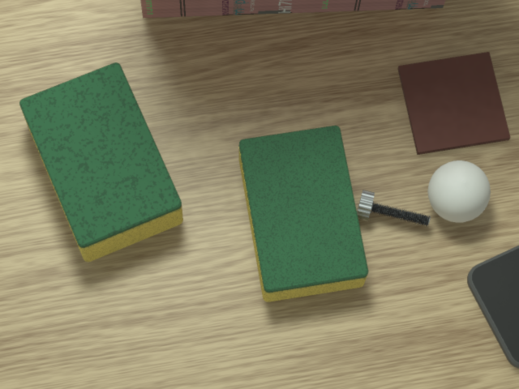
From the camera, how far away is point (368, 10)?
0.943m

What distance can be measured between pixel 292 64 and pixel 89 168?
162 millimetres

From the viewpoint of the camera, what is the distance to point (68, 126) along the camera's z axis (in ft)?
2.858

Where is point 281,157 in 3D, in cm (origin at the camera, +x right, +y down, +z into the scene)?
(1.4, -2.3, 87.7)

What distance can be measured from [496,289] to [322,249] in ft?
0.382

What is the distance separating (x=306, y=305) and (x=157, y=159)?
0.133 m

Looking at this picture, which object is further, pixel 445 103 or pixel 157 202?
pixel 445 103

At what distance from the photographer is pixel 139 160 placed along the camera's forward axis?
86.5cm

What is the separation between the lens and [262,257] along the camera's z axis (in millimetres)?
857

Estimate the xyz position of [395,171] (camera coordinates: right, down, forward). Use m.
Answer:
(0.090, -0.015, 0.909)

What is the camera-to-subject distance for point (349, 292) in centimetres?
88.3

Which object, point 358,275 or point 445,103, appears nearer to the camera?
point 358,275

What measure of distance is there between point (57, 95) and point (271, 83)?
0.145m

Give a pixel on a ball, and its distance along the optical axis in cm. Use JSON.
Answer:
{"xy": [459, 191], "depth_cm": 86.5}

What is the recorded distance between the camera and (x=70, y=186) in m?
0.859

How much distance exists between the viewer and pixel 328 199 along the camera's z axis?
87.0 centimetres

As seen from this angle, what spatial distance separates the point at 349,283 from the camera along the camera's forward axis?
34.10 inches
